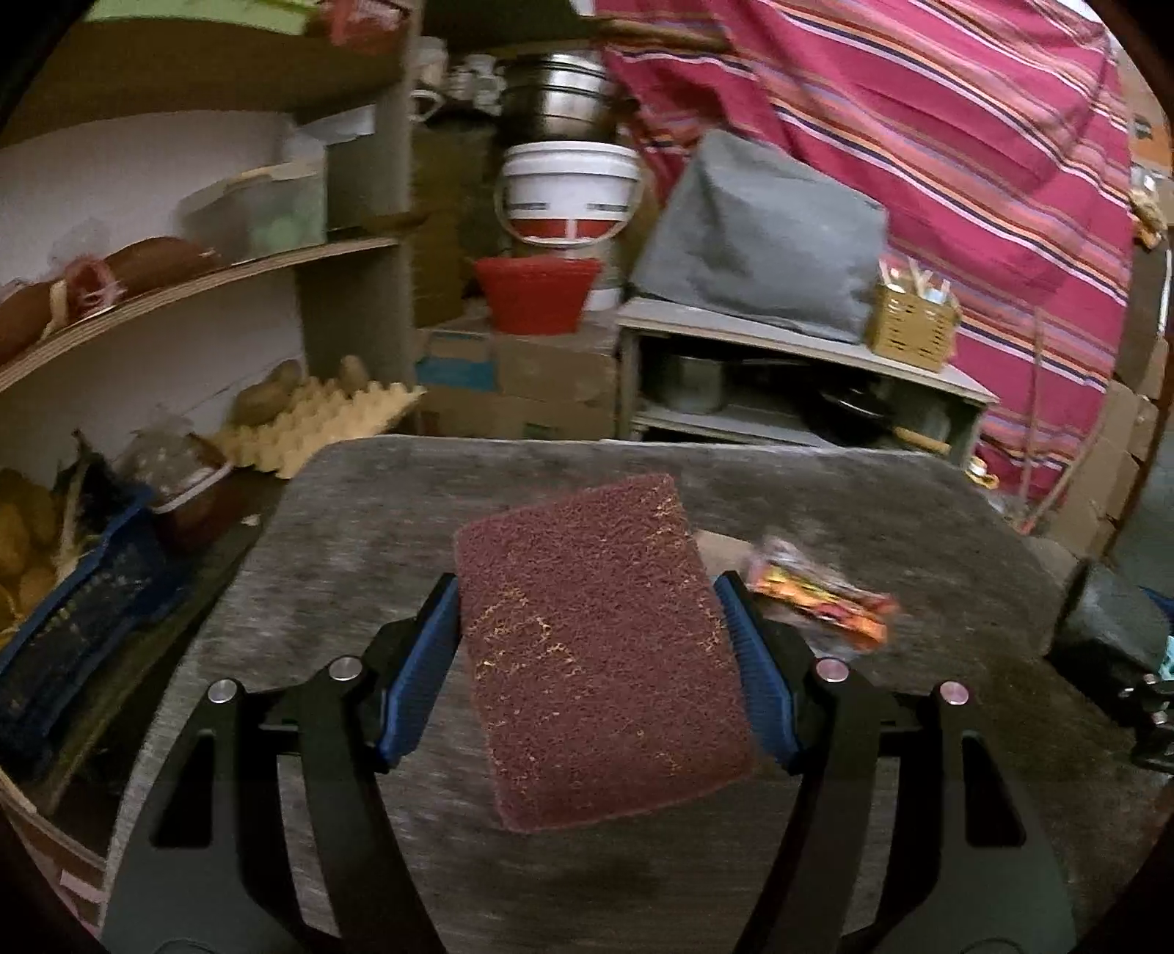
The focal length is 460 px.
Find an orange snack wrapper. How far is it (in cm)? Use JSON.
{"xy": [822, 602], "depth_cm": 23.3}
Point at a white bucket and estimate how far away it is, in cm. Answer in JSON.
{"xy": [569, 191], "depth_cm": 77.0}
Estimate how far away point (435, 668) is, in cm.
8.4
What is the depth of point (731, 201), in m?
0.69
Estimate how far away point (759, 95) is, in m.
0.74
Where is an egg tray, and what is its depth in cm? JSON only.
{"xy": [316, 434], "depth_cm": 56.7}
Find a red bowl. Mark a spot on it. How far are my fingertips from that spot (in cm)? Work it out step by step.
Where the fingertips would meet: pixel (586, 586), depth ~ 13.1 cm
Red bowl: pixel (536, 294), depth ~ 69.1 cm
Forward = object depth - fingertip depth = 69.1 - 13.1 = 56.0 cm
Right of the fingertips ~ -8.1 cm
Down from the fingertips ~ -31.4 cm
Distance = sqrt(forward**2 + right**2 + down**2) = sqrt(56.0**2 + (-8.1)**2 + (-31.4)**2) = 64.7 cm
